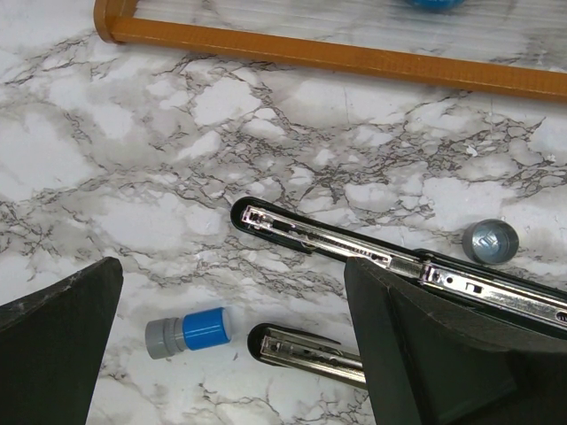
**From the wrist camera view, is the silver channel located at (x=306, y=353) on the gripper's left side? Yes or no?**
no

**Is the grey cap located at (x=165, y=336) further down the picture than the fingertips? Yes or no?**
Yes.

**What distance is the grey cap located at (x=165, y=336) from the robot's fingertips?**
16.2cm away.

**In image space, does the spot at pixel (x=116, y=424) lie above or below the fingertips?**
The spot at pixel (x=116, y=424) appears below the fingertips in the image.

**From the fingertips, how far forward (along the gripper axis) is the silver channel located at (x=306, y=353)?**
1.7cm ahead.

